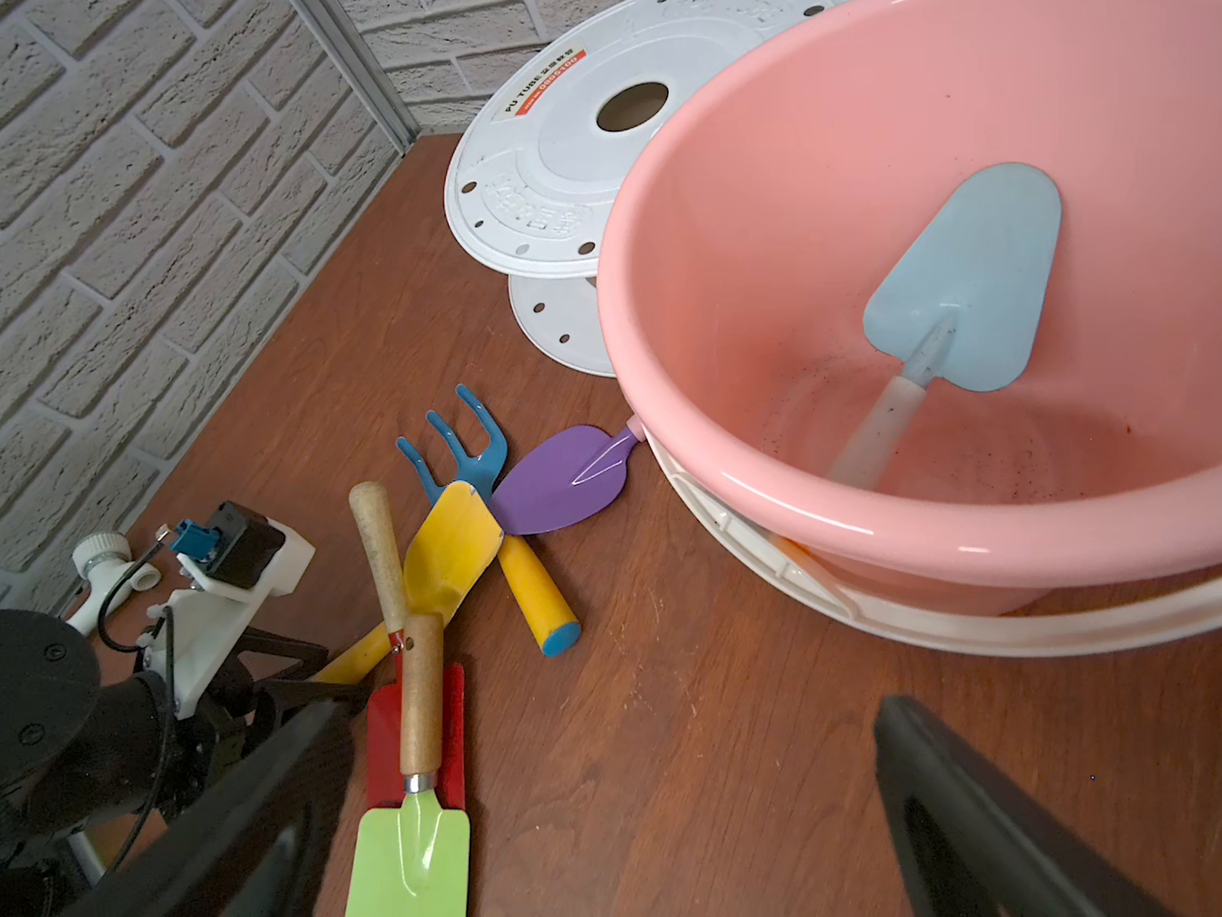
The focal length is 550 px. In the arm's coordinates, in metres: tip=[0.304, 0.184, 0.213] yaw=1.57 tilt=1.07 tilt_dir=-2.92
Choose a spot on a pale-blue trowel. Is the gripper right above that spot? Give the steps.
Pale-blue trowel: at (966, 280)
Going straight down, the gripper lands at: (776, 771)
Offset right in the image ≈ 0.121 m
Offset up in the image ≈ 0.176 m
Image right, in the arm's axes = (cos(yaw), sin(yaw)) = (cos(1.57), sin(1.57)) = (0.001, 1.000)
Image up, in the arm's axes = (-sin(yaw), cos(yaw)) = (-1.000, 0.001)
Move = offset right * image right + offset up * image up = 0.121 * (0.001, 1.000) + 0.176 * (-1.000, 0.001) = (-0.176, 0.121) m
Goal = tip + move = (0.304, 0.184) + (-0.176, 0.121) = (0.128, 0.305) m
Distance to move = sqrt((-0.176)^2 + 0.121^2) = 0.214 m
Lined up (within 0.02 m)? 0.214 >= 0.02, so no
